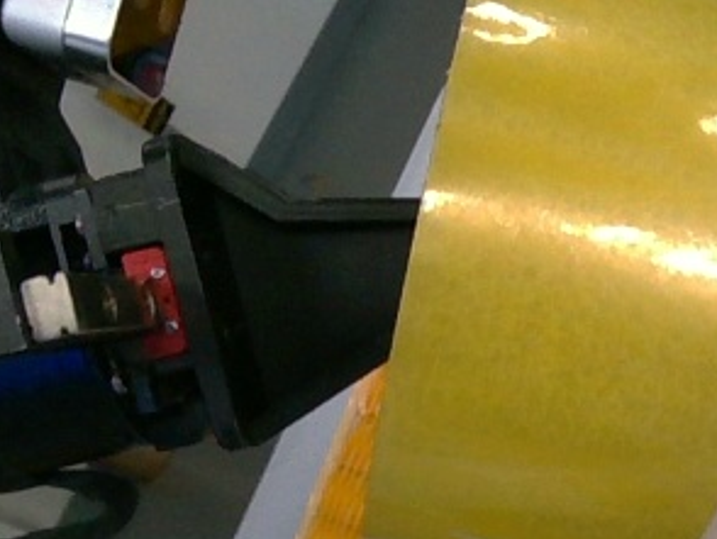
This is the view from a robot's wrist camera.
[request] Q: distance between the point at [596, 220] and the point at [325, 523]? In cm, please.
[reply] 57.6
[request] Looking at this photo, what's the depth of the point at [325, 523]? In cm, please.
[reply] 66.4
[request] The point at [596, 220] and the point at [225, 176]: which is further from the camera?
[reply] point at [225, 176]
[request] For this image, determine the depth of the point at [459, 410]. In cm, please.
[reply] 12.5
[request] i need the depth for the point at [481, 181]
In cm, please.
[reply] 12.2
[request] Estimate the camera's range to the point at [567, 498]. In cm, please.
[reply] 12.6
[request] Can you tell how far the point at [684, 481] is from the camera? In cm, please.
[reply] 12.0
